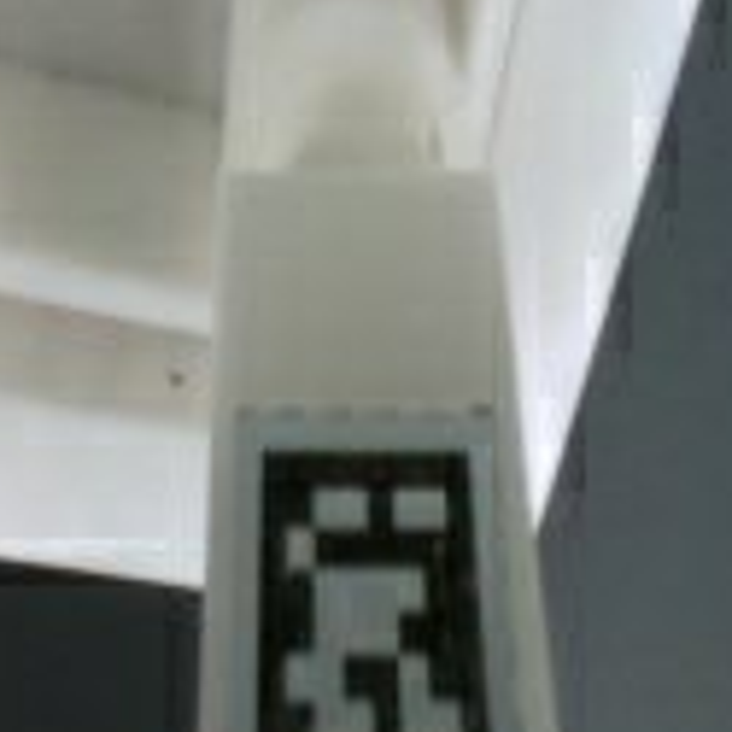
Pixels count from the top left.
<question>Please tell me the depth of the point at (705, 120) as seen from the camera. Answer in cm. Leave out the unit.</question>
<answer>15.3</answer>
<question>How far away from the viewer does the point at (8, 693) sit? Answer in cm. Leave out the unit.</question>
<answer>19.5</answer>
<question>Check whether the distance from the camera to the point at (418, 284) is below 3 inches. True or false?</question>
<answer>false</answer>
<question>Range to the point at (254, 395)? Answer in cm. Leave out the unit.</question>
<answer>8.4</answer>
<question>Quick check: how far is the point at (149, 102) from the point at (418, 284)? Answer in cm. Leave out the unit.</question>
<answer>5.8</answer>
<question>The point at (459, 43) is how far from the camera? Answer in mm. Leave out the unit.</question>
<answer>113</answer>
